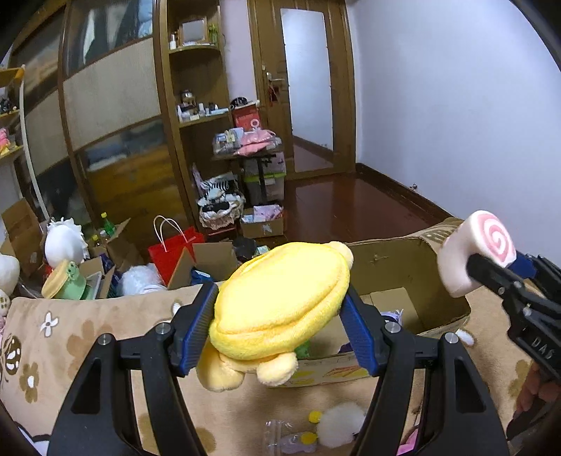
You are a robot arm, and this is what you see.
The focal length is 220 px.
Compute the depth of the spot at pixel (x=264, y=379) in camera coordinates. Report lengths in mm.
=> 76 millimeters
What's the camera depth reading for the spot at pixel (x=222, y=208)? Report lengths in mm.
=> 1154 millimeters
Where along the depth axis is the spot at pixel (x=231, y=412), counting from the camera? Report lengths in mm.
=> 191 millimeters
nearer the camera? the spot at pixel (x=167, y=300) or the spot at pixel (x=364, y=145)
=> the spot at pixel (x=167, y=300)
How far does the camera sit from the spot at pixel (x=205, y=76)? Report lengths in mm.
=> 1042 millimeters
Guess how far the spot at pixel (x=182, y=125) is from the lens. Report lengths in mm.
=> 955 millimeters
